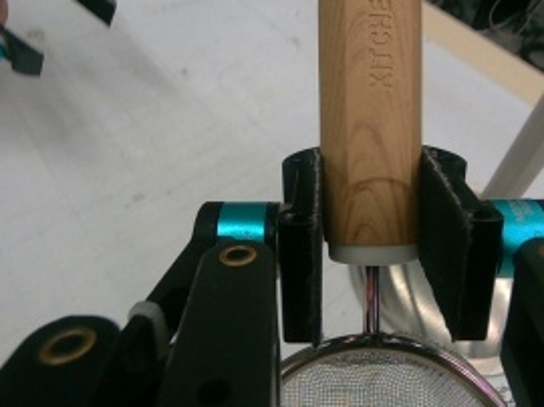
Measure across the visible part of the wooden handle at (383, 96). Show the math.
Physical size ≈ 2.1 cm
Edges: (321, 96), (420, 96)
Apparent size = 420 - 321 = 99 px
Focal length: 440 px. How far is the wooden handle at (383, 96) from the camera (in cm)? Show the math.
Distance = focal length * physical size / apparent size = 440 * 2.1 / 99 = 9.3 cm
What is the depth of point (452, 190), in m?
0.08
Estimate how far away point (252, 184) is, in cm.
33.2
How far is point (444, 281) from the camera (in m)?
0.08
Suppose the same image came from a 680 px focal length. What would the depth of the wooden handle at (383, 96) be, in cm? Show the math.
Distance = focal length * physical size / apparent size = 680 * 2.1 / 99 = 14.4 cm
